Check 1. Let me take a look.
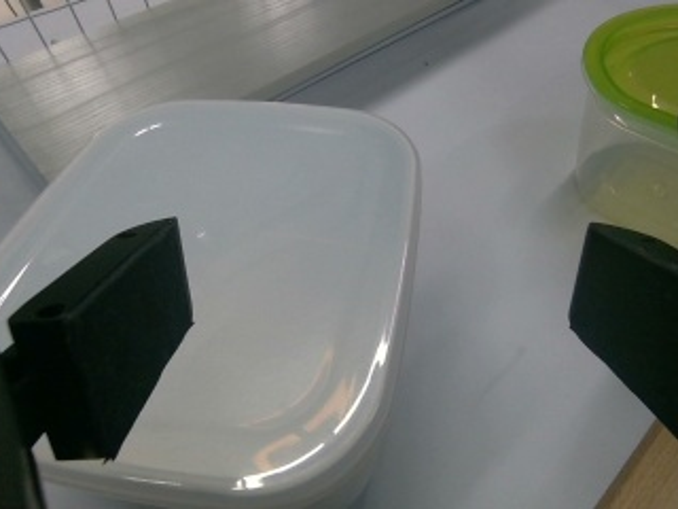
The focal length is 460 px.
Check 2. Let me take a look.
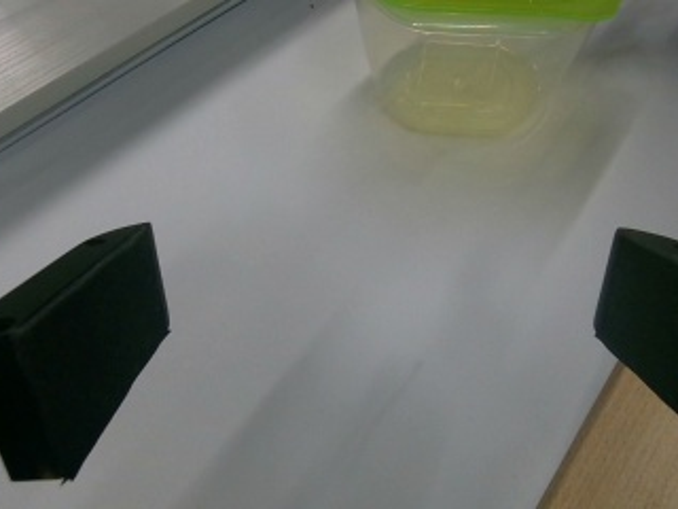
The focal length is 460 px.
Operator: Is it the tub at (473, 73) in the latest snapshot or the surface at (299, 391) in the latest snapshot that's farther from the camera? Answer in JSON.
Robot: {"value": "tub at (473, 73) in the latest snapshot"}
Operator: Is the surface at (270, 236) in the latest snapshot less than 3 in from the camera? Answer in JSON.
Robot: {"value": false}
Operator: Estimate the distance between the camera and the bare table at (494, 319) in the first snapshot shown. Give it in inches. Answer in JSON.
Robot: {"value_in": 7.0}
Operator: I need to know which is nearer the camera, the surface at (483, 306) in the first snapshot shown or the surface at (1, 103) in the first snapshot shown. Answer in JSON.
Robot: {"value": "surface at (483, 306) in the first snapshot shown"}
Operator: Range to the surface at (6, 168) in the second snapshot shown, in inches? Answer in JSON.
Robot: {"value_in": 7.7}
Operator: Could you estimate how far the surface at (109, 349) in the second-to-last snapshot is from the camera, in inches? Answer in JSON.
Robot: {"value_in": 2.8}
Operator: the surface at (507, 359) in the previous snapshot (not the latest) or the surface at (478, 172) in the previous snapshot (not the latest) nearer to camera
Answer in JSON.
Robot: {"value": "surface at (507, 359) in the previous snapshot (not the latest)"}
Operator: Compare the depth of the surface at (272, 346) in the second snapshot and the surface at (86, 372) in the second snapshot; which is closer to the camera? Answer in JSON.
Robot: {"value": "surface at (86, 372) in the second snapshot"}
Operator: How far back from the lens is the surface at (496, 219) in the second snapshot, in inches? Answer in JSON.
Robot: {"value_in": 6.5}
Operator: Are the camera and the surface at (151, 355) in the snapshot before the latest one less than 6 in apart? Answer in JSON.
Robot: {"value": true}
